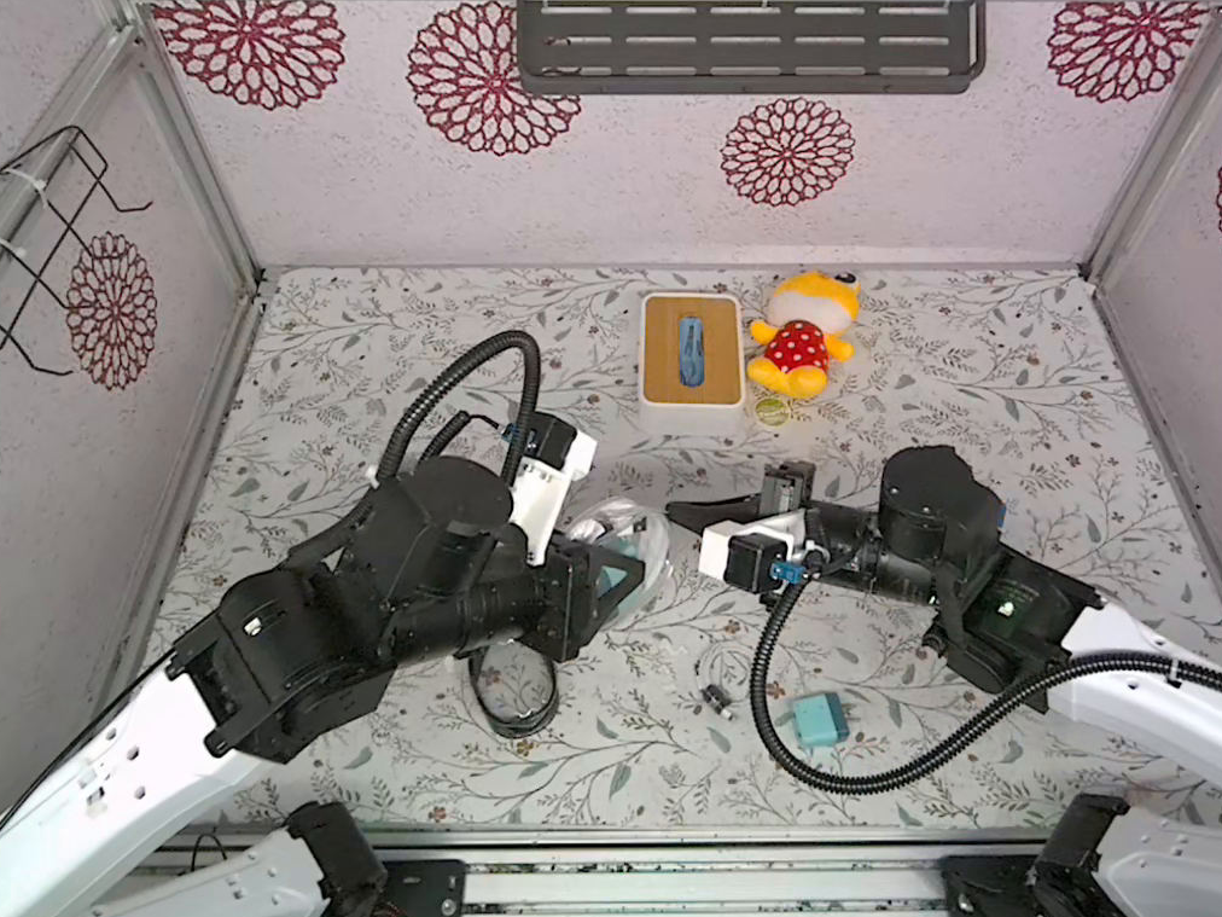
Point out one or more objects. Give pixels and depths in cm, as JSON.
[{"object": "yellow plush toy", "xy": [796, 336], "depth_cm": 108.3}, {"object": "teal charger cube", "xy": [819, 719], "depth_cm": 84.4}]
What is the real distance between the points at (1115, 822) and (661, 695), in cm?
39.1
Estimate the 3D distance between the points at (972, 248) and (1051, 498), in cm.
40.1
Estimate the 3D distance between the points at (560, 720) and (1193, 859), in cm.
51.5
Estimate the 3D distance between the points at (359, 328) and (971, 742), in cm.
90.0
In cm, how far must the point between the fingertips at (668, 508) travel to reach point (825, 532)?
12.3
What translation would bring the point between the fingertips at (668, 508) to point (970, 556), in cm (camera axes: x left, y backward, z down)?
-17.9, 13.0, 0.8
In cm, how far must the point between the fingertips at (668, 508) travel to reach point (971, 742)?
25.7
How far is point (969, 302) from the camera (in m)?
1.213
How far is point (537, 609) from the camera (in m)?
0.559
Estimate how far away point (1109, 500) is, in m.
1.016
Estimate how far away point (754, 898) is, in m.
0.773
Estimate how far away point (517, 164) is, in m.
1.151
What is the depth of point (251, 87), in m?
1.060
